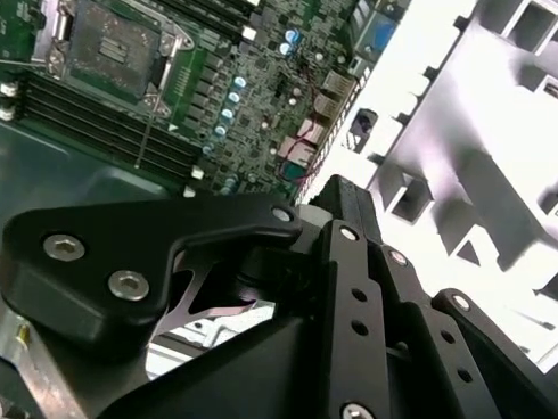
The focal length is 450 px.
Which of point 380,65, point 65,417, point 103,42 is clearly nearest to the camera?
point 65,417

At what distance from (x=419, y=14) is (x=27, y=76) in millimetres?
298

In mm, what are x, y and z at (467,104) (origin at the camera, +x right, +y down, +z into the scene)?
(145, -81, 340)

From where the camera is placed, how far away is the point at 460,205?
0.377 meters

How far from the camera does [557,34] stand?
30.5cm

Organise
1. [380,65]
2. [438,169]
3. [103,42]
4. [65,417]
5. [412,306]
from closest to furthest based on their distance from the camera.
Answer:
[65,417], [412,306], [380,65], [103,42], [438,169]

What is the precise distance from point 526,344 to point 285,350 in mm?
476

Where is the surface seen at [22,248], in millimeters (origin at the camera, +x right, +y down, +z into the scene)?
(-42, 6, 75)

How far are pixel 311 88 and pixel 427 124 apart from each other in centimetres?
9.8

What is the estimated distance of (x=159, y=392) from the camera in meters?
0.064

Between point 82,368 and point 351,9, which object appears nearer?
point 82,368

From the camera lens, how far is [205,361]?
73 millimetres

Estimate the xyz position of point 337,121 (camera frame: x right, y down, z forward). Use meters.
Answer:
(0.040, -0.059, 0.306)

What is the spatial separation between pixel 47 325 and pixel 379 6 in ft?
0.626

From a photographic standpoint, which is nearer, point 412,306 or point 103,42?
point 412,306

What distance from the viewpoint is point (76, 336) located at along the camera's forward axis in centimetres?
7.3

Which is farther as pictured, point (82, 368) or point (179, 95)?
point (179, 95)

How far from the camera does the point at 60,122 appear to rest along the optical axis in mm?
365

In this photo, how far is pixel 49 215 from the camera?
8.5 cm

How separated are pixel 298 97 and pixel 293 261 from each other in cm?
24.2

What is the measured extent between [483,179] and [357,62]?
0.133 metres

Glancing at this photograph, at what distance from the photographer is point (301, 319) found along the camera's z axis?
0.091m

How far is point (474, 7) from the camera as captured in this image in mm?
312
